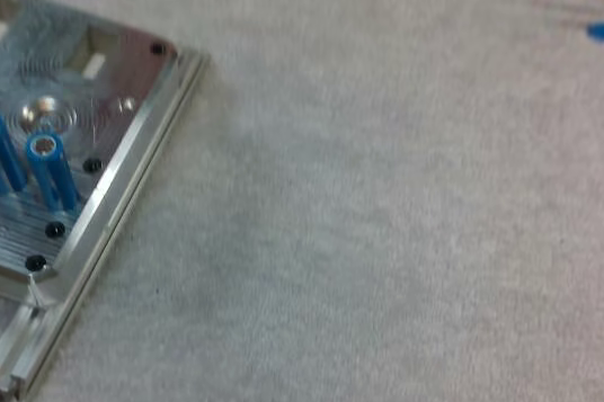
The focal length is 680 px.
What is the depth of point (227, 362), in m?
0.407
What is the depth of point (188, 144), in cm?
47.4
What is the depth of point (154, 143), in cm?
45.2
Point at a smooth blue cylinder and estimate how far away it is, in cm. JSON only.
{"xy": [46, 159], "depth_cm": 33.8}
